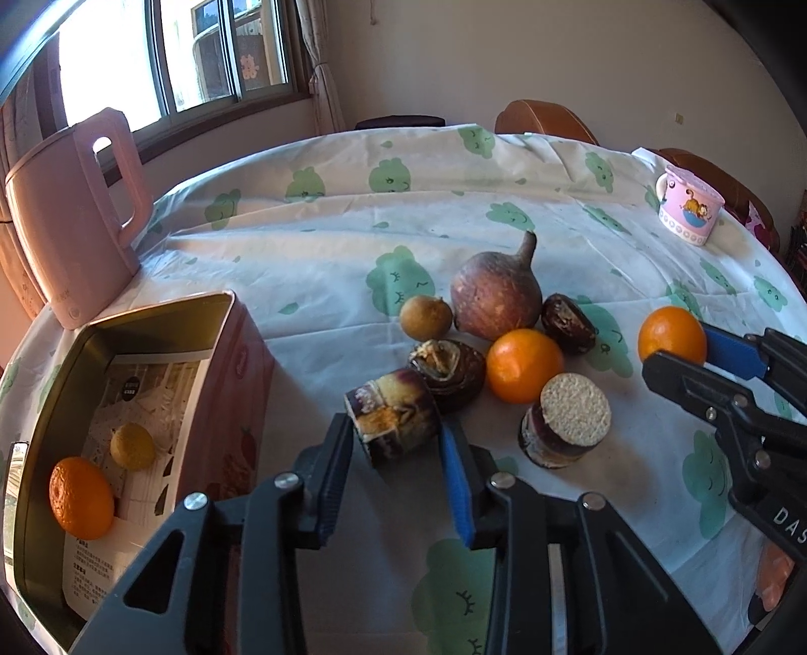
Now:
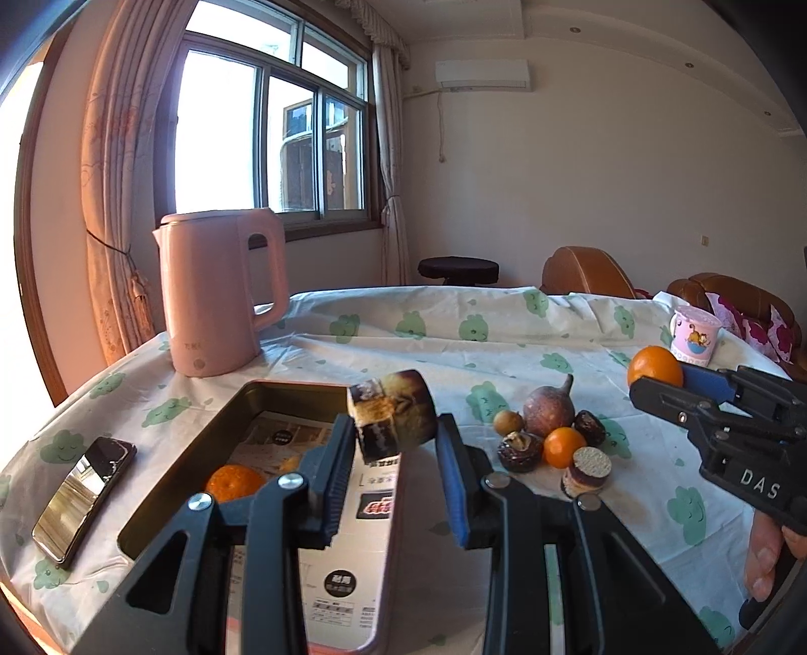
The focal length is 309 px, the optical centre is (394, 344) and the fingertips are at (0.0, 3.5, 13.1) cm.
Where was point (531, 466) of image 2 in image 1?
[466, 400]
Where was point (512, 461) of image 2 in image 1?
[429, 392]
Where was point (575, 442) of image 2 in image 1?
[544, 361]
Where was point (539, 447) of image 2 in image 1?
[477, 369]
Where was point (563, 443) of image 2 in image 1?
[522, 362]
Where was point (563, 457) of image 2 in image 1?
[523, 388]
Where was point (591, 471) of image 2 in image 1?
[576, 431]
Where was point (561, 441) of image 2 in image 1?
[519, 358]
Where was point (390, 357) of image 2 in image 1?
[270, 233]
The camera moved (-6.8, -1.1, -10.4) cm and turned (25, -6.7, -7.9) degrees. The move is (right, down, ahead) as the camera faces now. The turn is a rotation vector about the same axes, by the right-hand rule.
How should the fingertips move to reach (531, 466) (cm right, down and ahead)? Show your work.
Same point in image 1: (466, 400)
Lens distortion: too large to triangulate
Depth by eye ≈ 20.6 cm
Right of the camera ≈ 10.5 cm
Down from the camera ≈ 9.3 cm
From the fingertips = (right, down, depth) − fingertips = (10.5, 9.3, 20.6) − (0.0, 3.5, 13.1) = (10.5, 5.8, 7.5) cm
If I closed now, would that point be between the fingertips? no
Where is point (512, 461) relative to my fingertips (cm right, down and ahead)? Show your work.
Same point in image 1: (429, 392)
Lens distortion: too large to triangulate
Depth by eye ≈ 20.7 cm
Right of the camera ≈ 8.8 cm
Down from the camera ≈ 8.7 cm
From the fingertips = (right, down, depth) − fingertips = (8.8, 8.7, 20.7) − (0.0, 3.5, 13.1) = (8.8, 5.2, 7.6) cm
If I closed now, would that point be between the fingertips? no
